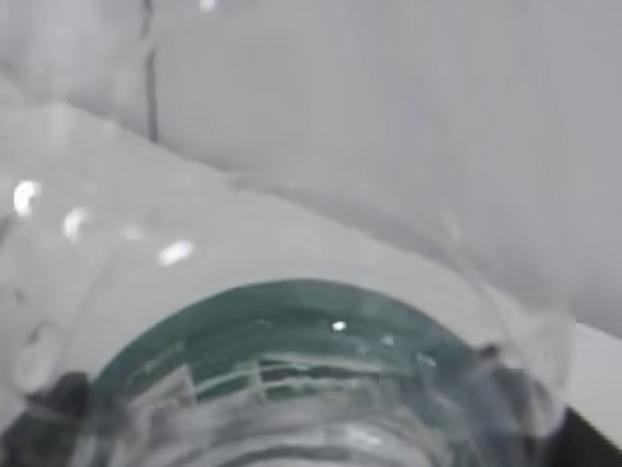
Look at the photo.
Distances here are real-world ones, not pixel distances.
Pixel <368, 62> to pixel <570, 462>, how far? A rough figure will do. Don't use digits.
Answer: thirty-three centimetres
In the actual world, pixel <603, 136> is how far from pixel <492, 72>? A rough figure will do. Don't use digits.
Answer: six centimetres
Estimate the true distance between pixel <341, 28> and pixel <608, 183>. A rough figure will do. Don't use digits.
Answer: fourteen centimetres
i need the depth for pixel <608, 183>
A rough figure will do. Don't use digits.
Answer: thirty-six centimetres
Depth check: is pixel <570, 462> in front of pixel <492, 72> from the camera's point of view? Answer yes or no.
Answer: yes
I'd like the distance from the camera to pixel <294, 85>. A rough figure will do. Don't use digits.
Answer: forty-two centimetres
